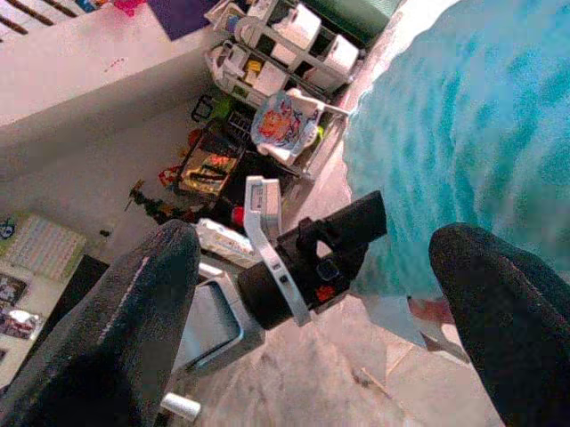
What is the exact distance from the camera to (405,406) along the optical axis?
0.785 meters

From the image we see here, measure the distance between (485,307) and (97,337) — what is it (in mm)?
76

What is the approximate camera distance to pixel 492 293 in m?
0.076

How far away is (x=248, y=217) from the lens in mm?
271

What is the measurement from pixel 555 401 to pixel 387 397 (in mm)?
889

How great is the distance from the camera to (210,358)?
241 mm

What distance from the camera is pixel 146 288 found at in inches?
2.66

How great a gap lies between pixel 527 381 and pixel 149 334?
7.1 cm

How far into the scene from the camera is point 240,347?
0.246 metres

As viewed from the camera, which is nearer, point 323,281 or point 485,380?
point 485,380

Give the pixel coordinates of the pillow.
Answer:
(463, 152)

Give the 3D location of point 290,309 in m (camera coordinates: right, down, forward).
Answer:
(0.005, 0.068, 0.252)

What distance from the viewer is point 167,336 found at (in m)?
0.079

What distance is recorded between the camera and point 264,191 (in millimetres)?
273

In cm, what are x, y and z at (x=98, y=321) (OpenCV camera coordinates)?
(-3.1, 1.8, 6.0)

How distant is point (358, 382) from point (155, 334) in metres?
0.943

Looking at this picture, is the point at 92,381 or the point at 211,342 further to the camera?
the point at 211,342

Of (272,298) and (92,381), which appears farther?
(272,298)
